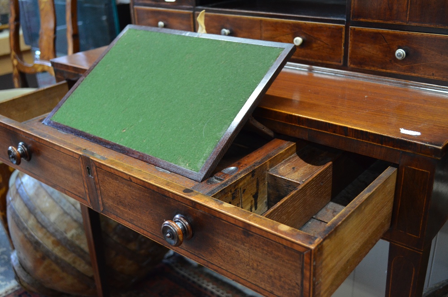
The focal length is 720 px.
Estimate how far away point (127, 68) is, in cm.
146.8
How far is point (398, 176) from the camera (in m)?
1.22
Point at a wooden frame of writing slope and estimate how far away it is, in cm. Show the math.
Position in the image: (227, 133)
Edges: (45, 124), (292, 54)
Size in the image = sqrt((292 - 45)^2 + (124 - 54)^2) = 257 px
Real size: about 45.0 cm
Distance from the camera = focal length * real size / size in the image = 720 * 45.0 / 257 = 126.1 cm
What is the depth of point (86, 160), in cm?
127.6
